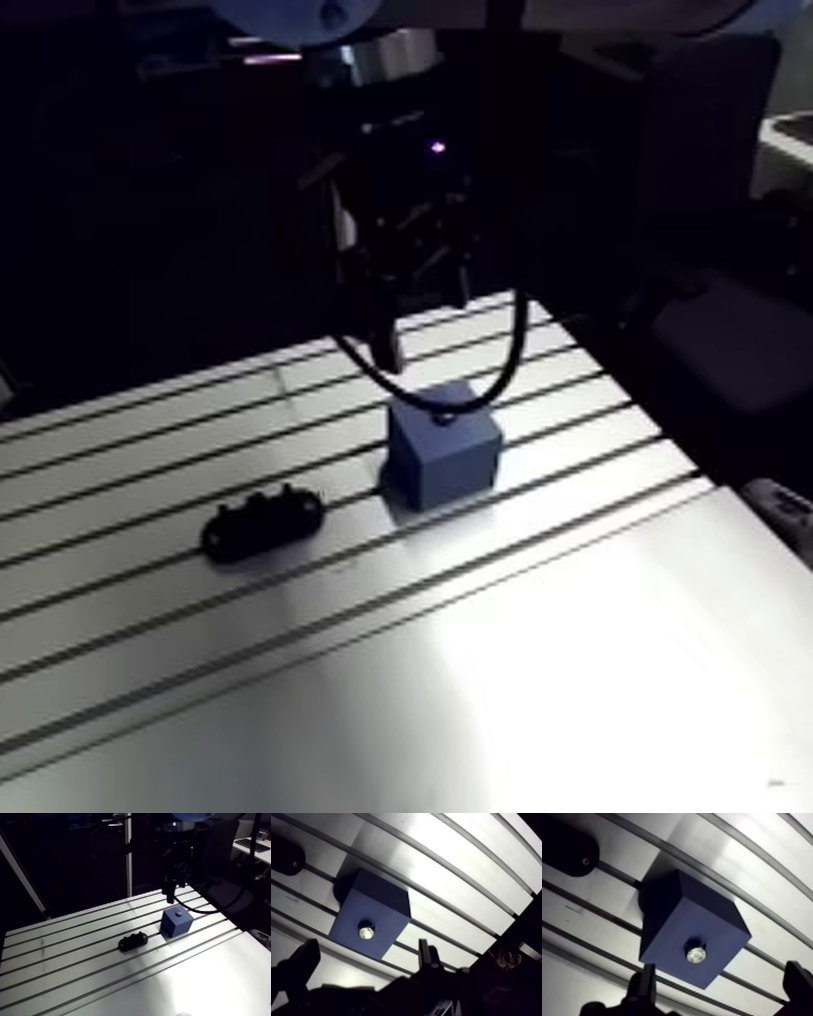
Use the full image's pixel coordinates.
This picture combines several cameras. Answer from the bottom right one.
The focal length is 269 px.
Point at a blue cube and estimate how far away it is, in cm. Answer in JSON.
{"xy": [679, 916], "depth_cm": 22.0}
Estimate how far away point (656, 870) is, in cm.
26.9
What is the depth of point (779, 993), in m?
0.376
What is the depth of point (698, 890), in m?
0.246
